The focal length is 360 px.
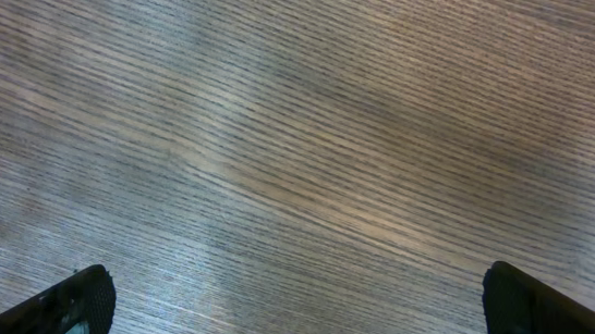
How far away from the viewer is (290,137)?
13.8cm

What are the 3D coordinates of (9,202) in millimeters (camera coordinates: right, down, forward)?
(-124, 15, 152)

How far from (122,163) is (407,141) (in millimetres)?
115

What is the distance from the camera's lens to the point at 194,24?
134 millimetres

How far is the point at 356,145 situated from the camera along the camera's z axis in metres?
0.14

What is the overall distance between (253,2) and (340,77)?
4.3cm

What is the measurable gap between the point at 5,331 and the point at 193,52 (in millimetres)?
104

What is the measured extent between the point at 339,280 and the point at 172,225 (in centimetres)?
7.3

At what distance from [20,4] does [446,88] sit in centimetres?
16.9

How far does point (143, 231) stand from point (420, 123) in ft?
0.40

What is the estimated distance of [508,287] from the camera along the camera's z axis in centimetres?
8.2

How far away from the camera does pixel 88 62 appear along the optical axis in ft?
0.46

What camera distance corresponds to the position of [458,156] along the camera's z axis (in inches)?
5.29

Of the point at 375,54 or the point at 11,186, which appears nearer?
the point at 375,54

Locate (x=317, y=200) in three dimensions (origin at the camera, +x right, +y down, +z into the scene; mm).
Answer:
(8, 13, 141)

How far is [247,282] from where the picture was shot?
0.15 meters

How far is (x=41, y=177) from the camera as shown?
149 millimetres

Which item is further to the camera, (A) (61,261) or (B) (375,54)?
(A) (61,261)

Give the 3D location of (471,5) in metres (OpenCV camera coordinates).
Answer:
(0.063, -0.059, 0.126)

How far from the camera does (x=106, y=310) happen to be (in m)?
0.09
